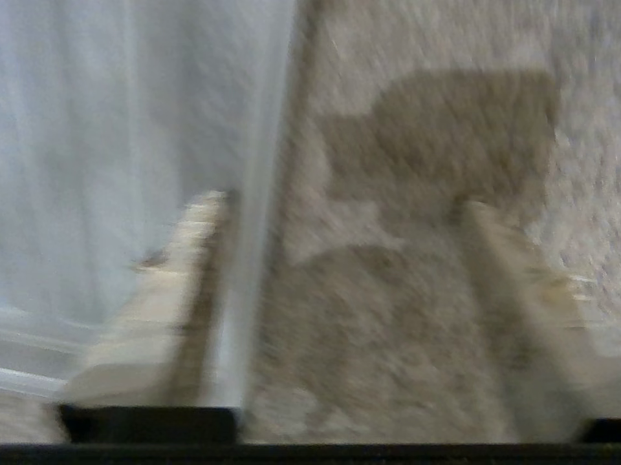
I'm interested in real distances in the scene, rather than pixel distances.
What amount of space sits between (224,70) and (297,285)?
0.264 ft

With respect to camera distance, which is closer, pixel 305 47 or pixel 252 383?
pixel 305 47

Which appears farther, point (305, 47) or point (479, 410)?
point (479, 410)

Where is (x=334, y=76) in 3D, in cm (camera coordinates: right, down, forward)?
(0.7, -4.6, 12.5)

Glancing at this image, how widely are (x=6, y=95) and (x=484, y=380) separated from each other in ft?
0.68

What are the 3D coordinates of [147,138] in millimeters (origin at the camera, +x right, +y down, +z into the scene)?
(-54, -31, 138)

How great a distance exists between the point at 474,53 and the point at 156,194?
0.362 feet

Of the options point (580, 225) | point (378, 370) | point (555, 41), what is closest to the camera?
point (555, 41)

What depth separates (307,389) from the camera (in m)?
0.19

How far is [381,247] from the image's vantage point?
5.89 inches

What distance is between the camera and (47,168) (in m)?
0.15

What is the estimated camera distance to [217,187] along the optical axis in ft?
0.47

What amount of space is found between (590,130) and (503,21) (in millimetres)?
42

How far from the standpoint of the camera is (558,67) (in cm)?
11.7

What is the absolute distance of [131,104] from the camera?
135 mm

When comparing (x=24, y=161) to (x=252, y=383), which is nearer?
(x=24, y=161)

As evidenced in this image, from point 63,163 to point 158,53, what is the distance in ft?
0.17

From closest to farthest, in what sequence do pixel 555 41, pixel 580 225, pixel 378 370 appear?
pixel 555 41 → pixel 580 225 → pixel 378 370

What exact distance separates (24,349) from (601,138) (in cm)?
24.1

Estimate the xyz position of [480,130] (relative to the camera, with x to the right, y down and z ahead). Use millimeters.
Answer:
(51, -31, 127)

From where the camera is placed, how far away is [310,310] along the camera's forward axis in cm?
16.6

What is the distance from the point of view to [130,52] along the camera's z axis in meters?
0.13

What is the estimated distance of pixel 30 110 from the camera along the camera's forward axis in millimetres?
138
